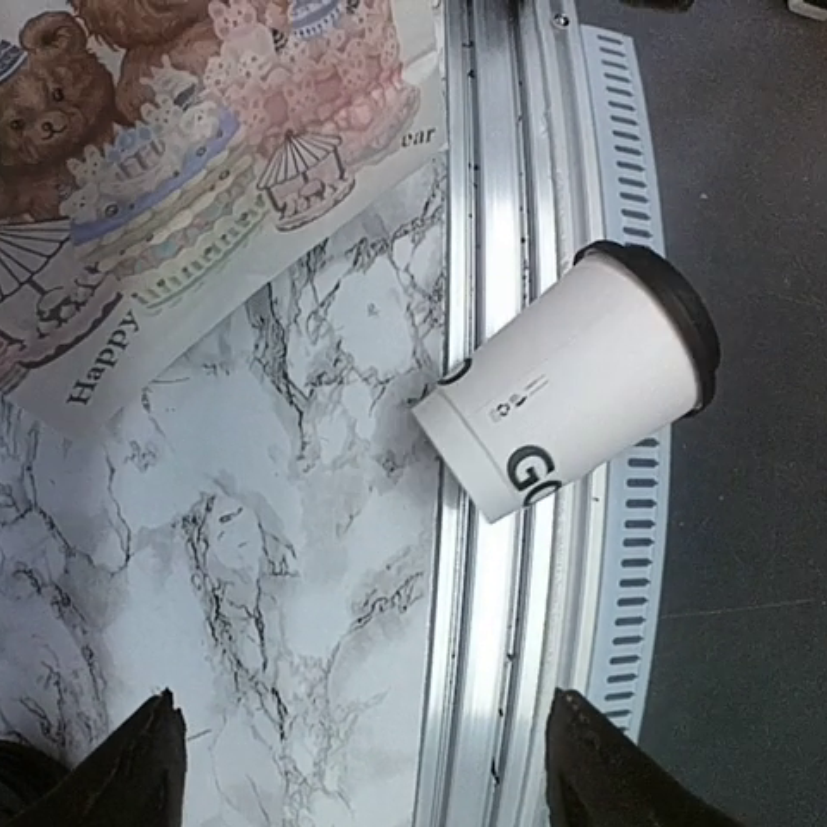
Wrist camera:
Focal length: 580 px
Ignoring the half of the frame that the part of the bag at (188, 142) is missing from, which half remains to look at, right or left?
(A) right (B) left
(B) left
Annotating this image, I draw a line starting at the gripper and ending at the takeout coffee cup. Does it head left or right?
(A) left (B) right
(B) right
Is the statement 'the takeout coffee cup is to the right of the gripper, as the camera sees it' false or true?
(A) true (B) false
(A) true
